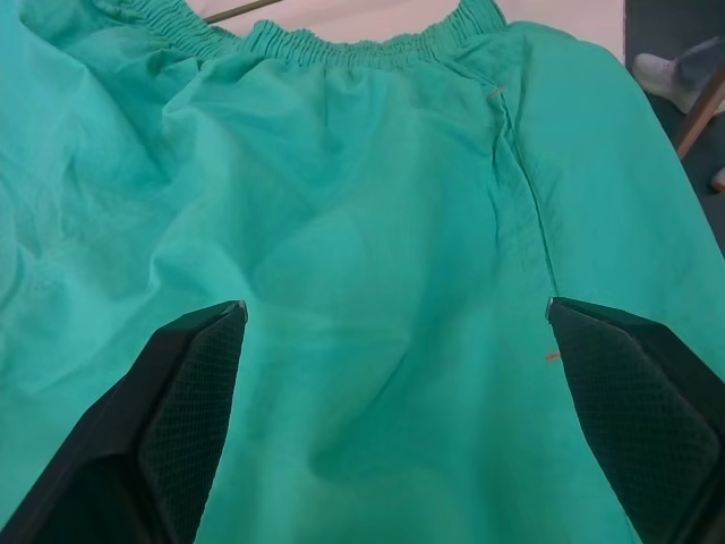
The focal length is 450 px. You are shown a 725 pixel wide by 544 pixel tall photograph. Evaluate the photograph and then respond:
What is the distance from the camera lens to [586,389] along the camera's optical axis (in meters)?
0.088

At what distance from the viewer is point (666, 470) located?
0.066m

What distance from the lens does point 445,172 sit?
17.9 centimetres

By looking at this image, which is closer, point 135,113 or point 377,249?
point 377,249

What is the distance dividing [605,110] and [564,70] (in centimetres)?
2.6

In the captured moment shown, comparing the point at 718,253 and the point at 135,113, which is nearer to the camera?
the point at 718,253

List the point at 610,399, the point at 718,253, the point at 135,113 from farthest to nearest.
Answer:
1. the point at 135,113
2. the point at 718,253
3. the point at 610,399

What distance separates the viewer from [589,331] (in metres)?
0.087

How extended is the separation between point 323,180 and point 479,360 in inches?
3.65

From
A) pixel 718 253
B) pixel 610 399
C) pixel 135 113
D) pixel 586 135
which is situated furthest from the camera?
pixel 135 113

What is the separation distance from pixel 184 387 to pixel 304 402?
0.246ft

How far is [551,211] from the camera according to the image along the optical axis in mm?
158

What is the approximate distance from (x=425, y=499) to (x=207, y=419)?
8.1 cm

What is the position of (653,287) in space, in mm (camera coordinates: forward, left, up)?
(135, -89, -4)

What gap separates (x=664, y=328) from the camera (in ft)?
0.255

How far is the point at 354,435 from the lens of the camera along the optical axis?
14.0cm

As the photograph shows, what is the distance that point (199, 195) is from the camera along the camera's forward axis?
0.166m

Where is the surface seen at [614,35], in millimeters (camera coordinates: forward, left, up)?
(247, -143, 135)

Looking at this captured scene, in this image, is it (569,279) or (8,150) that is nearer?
(569,279)

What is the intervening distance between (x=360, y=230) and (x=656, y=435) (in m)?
0.115

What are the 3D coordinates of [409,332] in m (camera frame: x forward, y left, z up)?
(0.150, -0.016, -0.020)

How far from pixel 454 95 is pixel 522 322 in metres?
0.115

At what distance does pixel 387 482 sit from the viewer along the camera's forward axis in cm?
13.5
